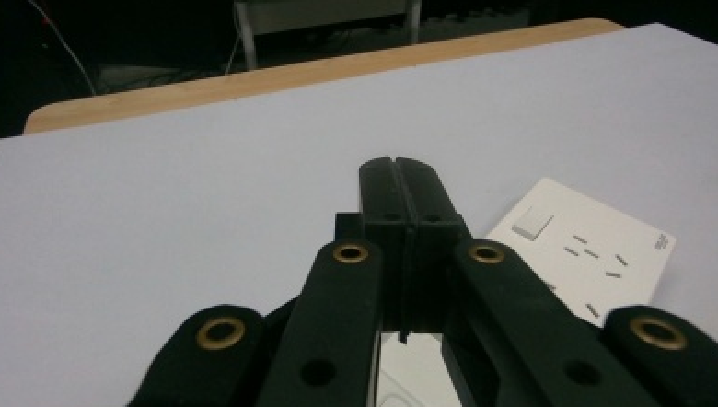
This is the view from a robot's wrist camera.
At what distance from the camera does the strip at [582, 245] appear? around 23.1 cm
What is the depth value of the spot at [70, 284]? around 24.2 cm
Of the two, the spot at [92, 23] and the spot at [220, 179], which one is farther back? the spot at [92, 23]
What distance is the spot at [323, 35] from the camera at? around 245.3 cm
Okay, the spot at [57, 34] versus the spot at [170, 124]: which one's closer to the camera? the spot at [170, 124]
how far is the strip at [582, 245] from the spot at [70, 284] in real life around 30.7 cm
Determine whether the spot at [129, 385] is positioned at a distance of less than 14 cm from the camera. no
